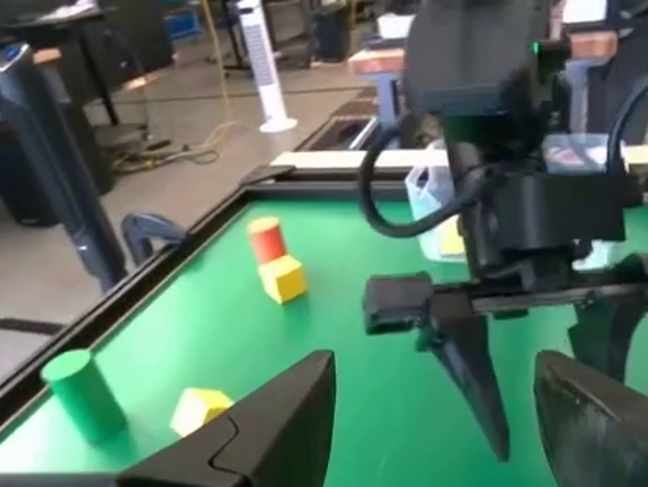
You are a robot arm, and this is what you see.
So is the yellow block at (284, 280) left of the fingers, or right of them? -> That's left.
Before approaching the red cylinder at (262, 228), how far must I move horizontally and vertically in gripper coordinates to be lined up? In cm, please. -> The in-plane displacement from the gripper axis to the red cylinder at (262, 228) amounts to 13.3 cm to the left and 5.5 cm down.
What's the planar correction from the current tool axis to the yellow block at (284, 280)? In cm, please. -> Move the gripper 11.2 cm to the left and 9.8 cm down.
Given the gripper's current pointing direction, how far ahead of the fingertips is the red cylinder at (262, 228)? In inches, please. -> Estimated 14.4 in.
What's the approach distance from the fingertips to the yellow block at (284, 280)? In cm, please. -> The yellow block at (284, 280) is 34.3 cm ahead.
